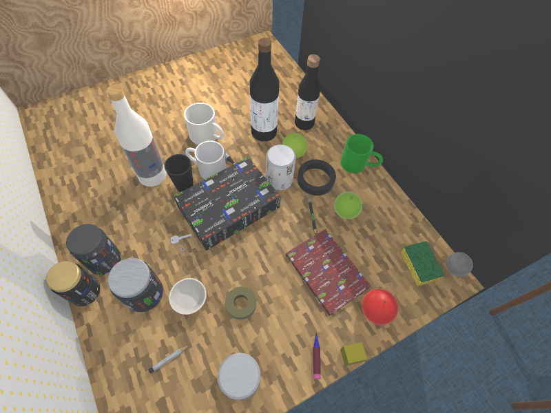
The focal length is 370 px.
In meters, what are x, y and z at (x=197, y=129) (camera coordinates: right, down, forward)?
(-0.214, -0.212, 1.003)

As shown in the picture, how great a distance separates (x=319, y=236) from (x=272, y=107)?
361mm

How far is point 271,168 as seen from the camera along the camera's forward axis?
2.994ft

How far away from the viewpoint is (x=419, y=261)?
2.835 feet

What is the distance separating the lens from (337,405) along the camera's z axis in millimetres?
1481

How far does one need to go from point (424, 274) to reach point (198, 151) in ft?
2.098

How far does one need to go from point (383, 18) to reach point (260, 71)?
414mm

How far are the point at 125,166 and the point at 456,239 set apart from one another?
998 millimetres

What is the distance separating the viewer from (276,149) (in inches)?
36.28

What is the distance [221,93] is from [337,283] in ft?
2.303

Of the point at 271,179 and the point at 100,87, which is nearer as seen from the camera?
the point at 271,179

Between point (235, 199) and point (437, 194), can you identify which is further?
point (437, 194)

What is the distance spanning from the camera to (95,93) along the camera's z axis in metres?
1.150

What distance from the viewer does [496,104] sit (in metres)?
0.821

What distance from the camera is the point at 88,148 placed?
1.042 metres

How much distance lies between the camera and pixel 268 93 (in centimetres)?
91.8

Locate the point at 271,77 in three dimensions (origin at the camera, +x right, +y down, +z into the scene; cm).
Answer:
(-1.1, -31.6, 89.8)

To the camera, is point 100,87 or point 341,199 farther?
point 100,87

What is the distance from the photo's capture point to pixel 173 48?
3.964ft

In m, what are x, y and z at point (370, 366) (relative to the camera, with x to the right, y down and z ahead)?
(0.403, 0.681, 1.558)

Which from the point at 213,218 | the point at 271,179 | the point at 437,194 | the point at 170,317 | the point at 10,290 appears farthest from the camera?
the point at 437,194

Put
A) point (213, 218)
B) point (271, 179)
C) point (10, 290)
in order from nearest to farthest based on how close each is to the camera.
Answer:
point (10, 290) < point (213, 218) < point (271, 179)

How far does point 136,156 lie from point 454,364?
5.012 feet
